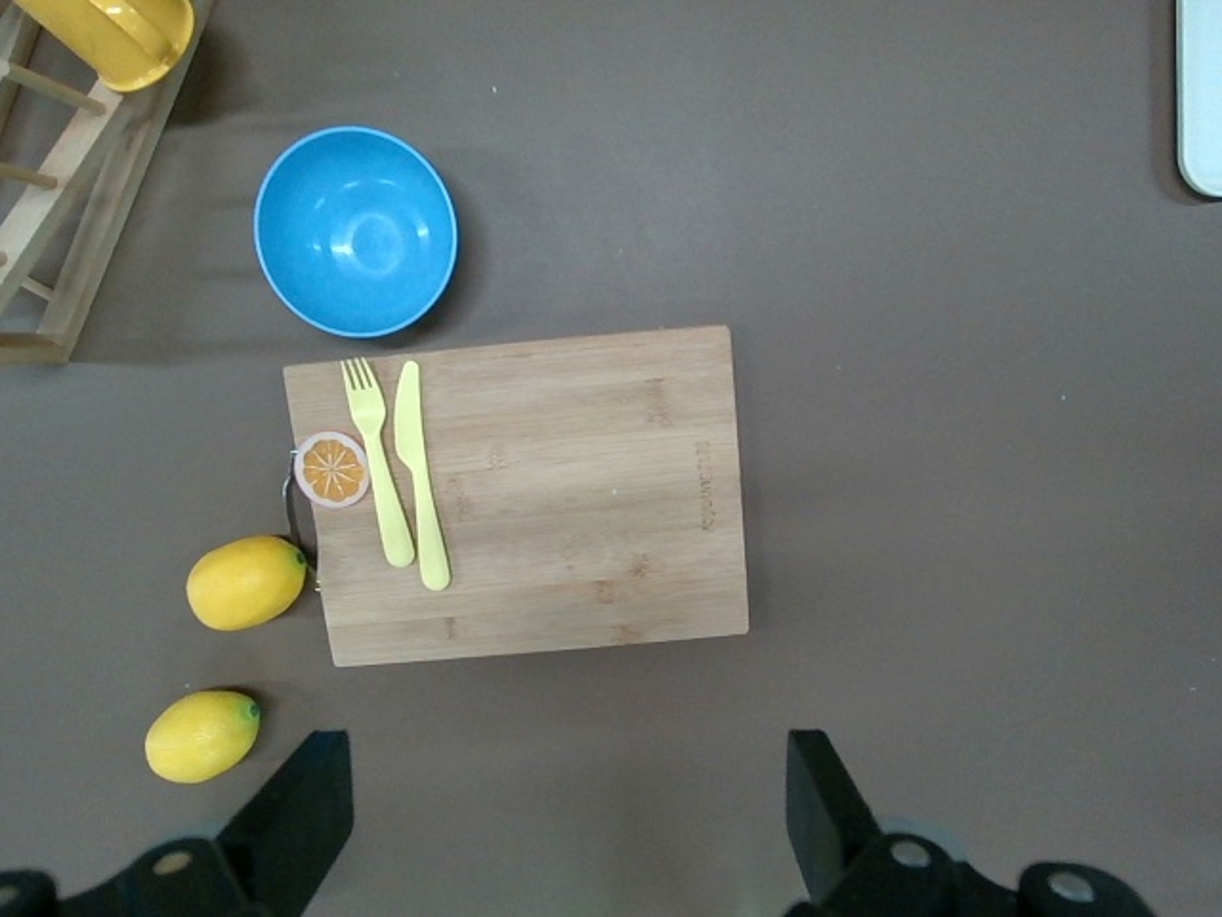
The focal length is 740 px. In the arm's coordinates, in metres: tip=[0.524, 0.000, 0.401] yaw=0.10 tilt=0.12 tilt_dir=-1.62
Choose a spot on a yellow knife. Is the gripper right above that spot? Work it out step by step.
Yellow knife: pixel (409, 419)
Spot straight below the gripper: (611, 440)
Error right in the image ≈ -0.150 m
Error up in the image ≈ 0.020 m
Image right, in the arm's axes = (cos(yaw), sin(yaw)) = (cos(0.10), sin(0.10)) = (0.995, 0.100)
Image up, in the arm's axes = (-sin(yaw), cos(yaw)) = (-0.100, 0.995)
Move = error right × image right + error up × image up = -0.150 × (0.995, 0.100) + 0.020 × (-0.100, 0.995) = (-0.151, 0.005) m
New position = tip + move = (0.524, 0.000) + (-0.151, 0.005) = (0.373, 0.005) m
Distance to move = √((-0.151)² + 0.005²) = 0.151 m
Lined up (within 0.02 m)? 0.151 ≥ 0.02, so no
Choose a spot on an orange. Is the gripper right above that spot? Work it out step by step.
Orange: pixel (329, 467)
Spot straight below the gripper: (611, 440)
Error right in the image ≈ -0.212 m
Error up in the image ≈ -0.014 m
Image right, in the arm's axes = (cos(yaw), sin(yaw)) = (cos(0.10), sin(0.10)) = (0.995, 0.100)
Image up, in the arm's axes = (-sin(yaw), cos(yaw)) = (-0.100, 0.995)
Move = error right × image right + error up × image up = -0.212 × (0.995, 0.100) + (-0.014) × (-0.100, 0.995) = (-0.210, -0.035) m
New position = tip + move = (0.524, 0.000) + (-0.210, -0.035) = (0.314, -0.035) m
Distance to move = √((-0.210)² + (-0.035)²) = 0.213 m
Lined up (within 0.02 m)? 0.213 ≥ 0.02, so no
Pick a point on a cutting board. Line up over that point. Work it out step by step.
Cutting board: pixel (583, 453)
Spot straight below the gripper: (611, 440)
Error right in the image ≈ -0.022 m
Error up in the image ≈ -0.009 m
Image right, in the arm's axes = (cos(yaw), sin(yaw)) = (cos(0.10), sin(0.10)) = (0.995, 0.100)
Image up, in the arm's axes = (-sin(yaw), cos(yaw)) = (-0.100, 0.995)
Move = error right × image right + error up × image up = -0.022 × (0.995, 0.100) + (-0.009) × (-0.100, 0.995) = (-0.021, -0.011) m
New position = tip + move = (0.524, 0.000) + (-0.021, -0.011) = (0.503, -0.011) m
Distance to move = √((-0.021)² + (-0.011)²) = 0.024 m
Already lined up (within 0.02 m)? 0.024 ≥ 0.02, so no
